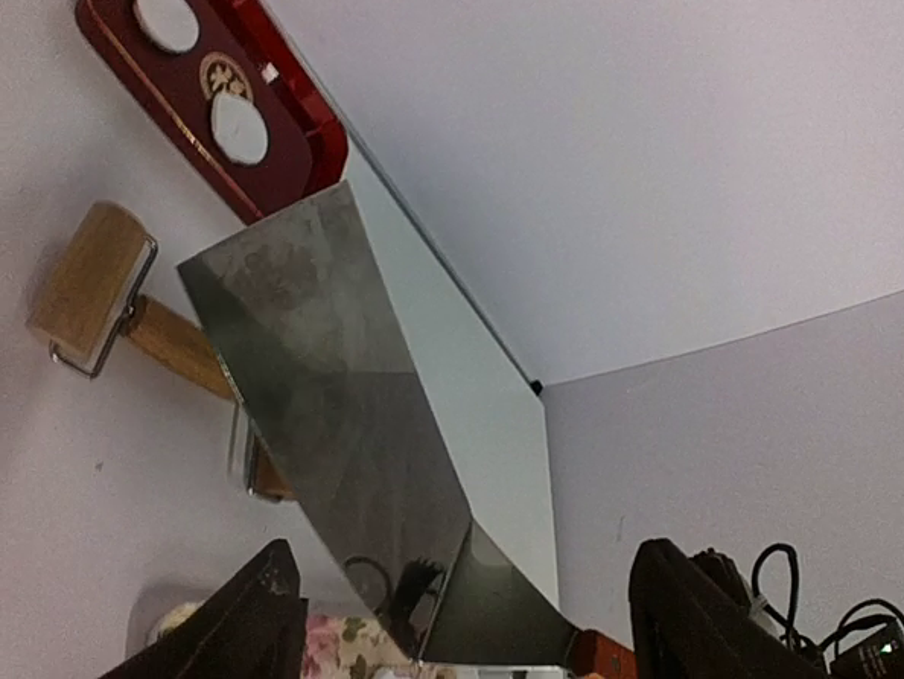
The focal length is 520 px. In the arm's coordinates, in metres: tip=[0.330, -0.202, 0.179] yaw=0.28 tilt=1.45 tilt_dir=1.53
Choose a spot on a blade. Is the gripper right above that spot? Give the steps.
Blade: at (289, 297)
Spot straight below the gripper: (55, 554)
Gap right in the picture ~ -0.038 m (measured parallel to the ground, though from here the point appears right of the landing spot)
Gap up in the picture ~ 0.052 m
Picture right, in the arm's axes = (cos(yaw), sin(yaw)) = (cos(0.28), sin(0.28)) = (0.961, 0.276)
Picture up, in the arm's axes = (-sin(yaw), cos(yaw)) = (-0.276, 0.961)
Move = gap right * picture right + gap up * picture up = -0.038 * (0.961, 0.276) + 0.052 * (-0.276, 0.961) = (-0.051, 0.039) m
Goal = tip + move = (0.330, -0.202) + (-0.051, 0.039) = (0.279, -0.163) m
Distance to move = sqrt((-0.051)**2 + 0.039**2) = 0.064 m
Lined up (within 0.02 m)? 0.064 >= 0.02, so no
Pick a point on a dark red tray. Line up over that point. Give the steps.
Dark red tray: at (302, 165)
Spot straight below the gripper: (55, 554)
Gap right in the picture ~ 0.036 m
Gap up in the picture ~ 0.323 m
Picture right, in the arm's axes = (cos(yaw), sin(yaw)) = (cos(0.28), sin(0.28)) = (0.961, 0.276)
Picture up, in the arm's axes = (-sin(yaw), cos(yaw)) = (-0.276, 0.961)
Move = gap right * picture right + gap up * picture up = 0.036 * (0.961, 0.276) + 0.323 * (-0.276, 0.961) = (-0.055, 0.320) m
Goal = tip + move = (0.330, -0.202) + (-0.055, 0.320) = (0.275, 0.118) m
Distance to move = sqrt((-0.055)**2 + 0.320**2) = 0.325 m
Already lined up (within 0.02 m)? 0.325 >= 0.02, so no
